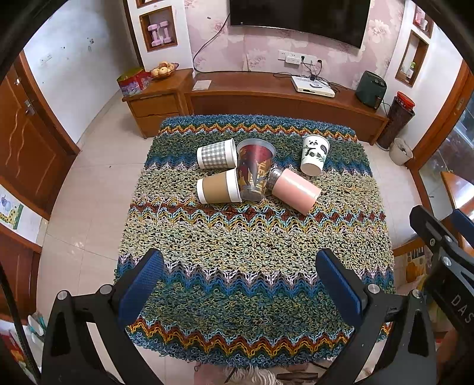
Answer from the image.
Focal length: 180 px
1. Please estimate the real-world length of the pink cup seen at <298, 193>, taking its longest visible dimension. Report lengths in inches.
4 inches
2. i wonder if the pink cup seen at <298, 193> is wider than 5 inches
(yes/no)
no
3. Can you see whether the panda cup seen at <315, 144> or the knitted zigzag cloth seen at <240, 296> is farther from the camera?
the panda cup
